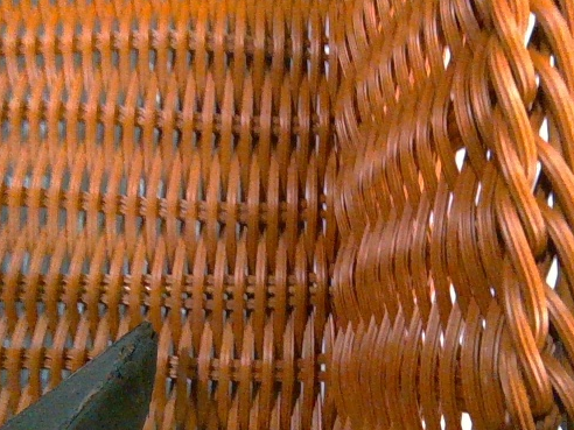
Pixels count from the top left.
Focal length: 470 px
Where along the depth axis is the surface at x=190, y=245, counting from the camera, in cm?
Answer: Roughly 12.8 centimetres.
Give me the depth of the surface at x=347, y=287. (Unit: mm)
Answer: Roughly 112 millimetres.
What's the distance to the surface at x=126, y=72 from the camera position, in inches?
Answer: Roughly 5.6 inches.
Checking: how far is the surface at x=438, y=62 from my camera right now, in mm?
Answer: Roughly 82 millimetres.
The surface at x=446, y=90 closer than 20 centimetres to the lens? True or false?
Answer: True.
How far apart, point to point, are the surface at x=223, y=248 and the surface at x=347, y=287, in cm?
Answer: Roughly 3.6 centimetres.
